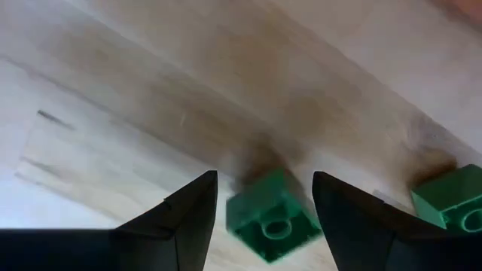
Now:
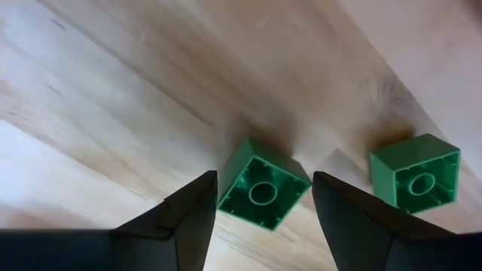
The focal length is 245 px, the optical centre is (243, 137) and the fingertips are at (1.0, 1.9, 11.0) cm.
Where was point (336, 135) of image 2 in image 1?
[371, 176]
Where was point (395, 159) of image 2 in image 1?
[440, 198]
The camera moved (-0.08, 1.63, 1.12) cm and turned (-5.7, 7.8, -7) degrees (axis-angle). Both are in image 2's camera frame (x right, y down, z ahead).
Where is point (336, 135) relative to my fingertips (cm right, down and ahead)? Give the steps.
In image 1: (371, 176)
Lens distortion: small
With the camera's turn undone = (371, 176) rotated by (5.7, -7.8, 7) degrees = (326, 162)
Disparity in y = 162 - 135 = 27 px
Pixels from centre = 162 - 137 = 25 px
Depth = (focal length * move down - pixels from centre * move ahead) / disparity = (245 * 1.63 - 25 * 1.12) / 27 = (399.35 - 28) / 27 = 371.35 / 27 = 13.8 cm
Right of the camera = (x - centre x) * depth / focal length = (336 - 243) * 13.8 / 245 = 5.2 cm
Down from the camera = (y - centre y) * depth / focal length = (135 - 137) * 13.8 / 245 = -0.1 cm
From the fingertips = (right, down, depth) - fingertips = (5.2, -0.1, 13.8) - (1.0, 1.9, 11.0) = (4.2, -2.0, 2.8) cm
Between the fingers? no
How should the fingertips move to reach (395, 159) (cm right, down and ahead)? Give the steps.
In image 1: (440, 198)
Lens distortion: small
With the camera's turn undone = (440, 198) rotated by (5.7, -7.8, 7) degrees = (381, 187)
Disparity in y = 187 - 159 = 28 px
Pixels from centre = 187 - 137 = 50 px
Depth = (focal length * move down - pixels from centre * move ahead) / disparity = (245 * 1.63 - 50 * 1.12) / 28 = (399.35 - 56) / 28 = 343.35 / 28 = 12.3 cm
Right of the camera = (x - centre x) * depth / focal length = (395 - 243) * 12.3 / 245 = 7.6 cm
Down from the camera = (y - centre y) * depth / focal length = (159 - 137) * 12.3 / 245 = 1.1 cm
From the fingertips = (right, down, depth) - fingertips = (7.6, 1.1, 12.3) - (1.0, 1.9, 11.0) = (6.6, -0.8, 1.3) cm
Between the fingers? no
